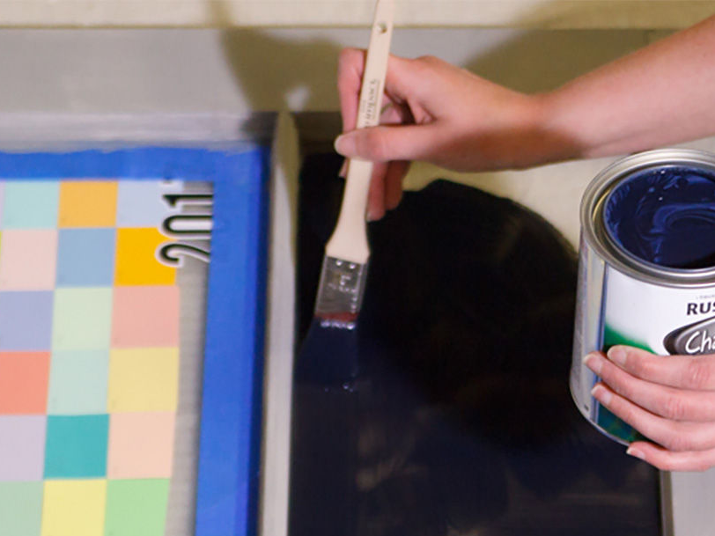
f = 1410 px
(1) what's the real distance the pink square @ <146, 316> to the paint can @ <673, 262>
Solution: Roughly 43.1 cm.
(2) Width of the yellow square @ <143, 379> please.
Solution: Best guess: 5.3 cm.
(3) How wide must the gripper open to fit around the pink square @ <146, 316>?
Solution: 5.1 cm, roughly.
